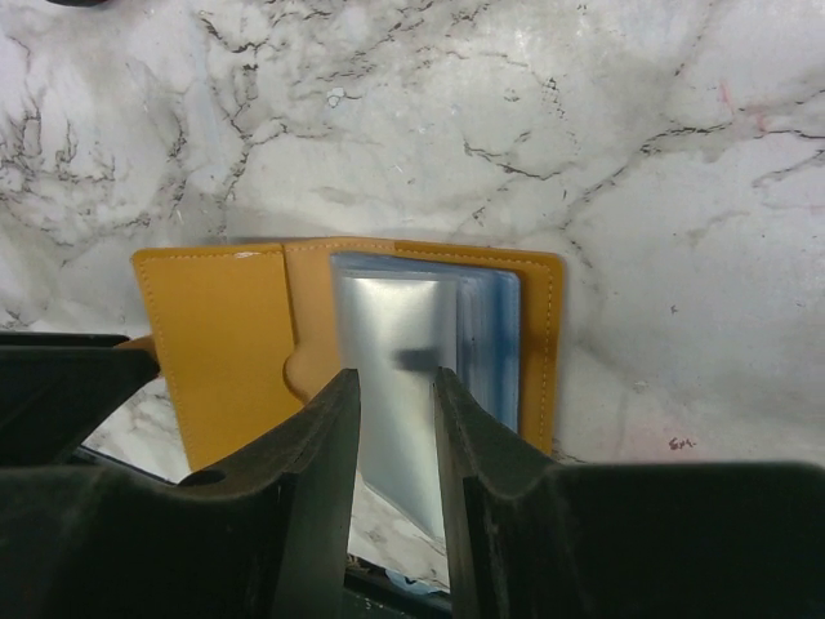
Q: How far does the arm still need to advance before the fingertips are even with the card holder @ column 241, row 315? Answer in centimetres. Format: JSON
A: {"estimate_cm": 4}
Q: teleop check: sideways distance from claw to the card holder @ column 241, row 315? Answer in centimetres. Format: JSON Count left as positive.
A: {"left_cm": 6}
